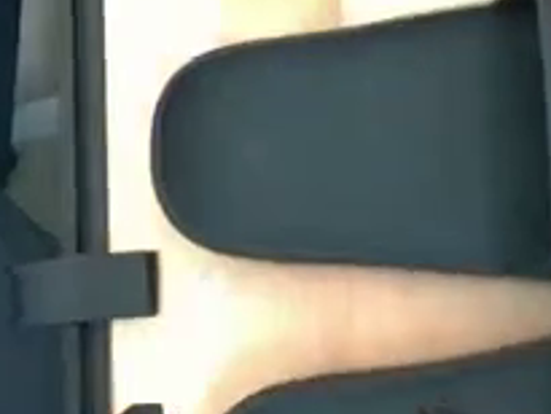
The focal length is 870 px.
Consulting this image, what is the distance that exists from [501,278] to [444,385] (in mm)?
42

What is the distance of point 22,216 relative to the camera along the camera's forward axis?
1.810ft

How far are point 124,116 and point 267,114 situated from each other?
0.214 feet

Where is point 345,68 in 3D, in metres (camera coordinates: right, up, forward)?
(0.022, 0.045, 0.294)

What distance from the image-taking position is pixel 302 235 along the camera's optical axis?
0.293 m

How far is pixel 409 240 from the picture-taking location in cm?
28.4

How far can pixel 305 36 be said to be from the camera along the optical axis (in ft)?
0.982

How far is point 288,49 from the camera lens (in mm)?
299

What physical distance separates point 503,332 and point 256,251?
0.288 ft

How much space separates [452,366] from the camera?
0.943 feet

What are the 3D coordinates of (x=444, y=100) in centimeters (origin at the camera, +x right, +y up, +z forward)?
(5.3, 3.3, 28.4)

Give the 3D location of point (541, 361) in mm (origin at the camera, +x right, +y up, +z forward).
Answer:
(80, -47, 266)

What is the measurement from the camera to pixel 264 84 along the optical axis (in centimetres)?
29.9

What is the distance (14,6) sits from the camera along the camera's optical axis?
2.333 feet

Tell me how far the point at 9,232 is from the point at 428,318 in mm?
319

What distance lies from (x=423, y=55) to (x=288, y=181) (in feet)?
0.192

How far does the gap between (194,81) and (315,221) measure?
0.064 metres

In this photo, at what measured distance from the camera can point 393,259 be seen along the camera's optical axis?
28.7 centimetres
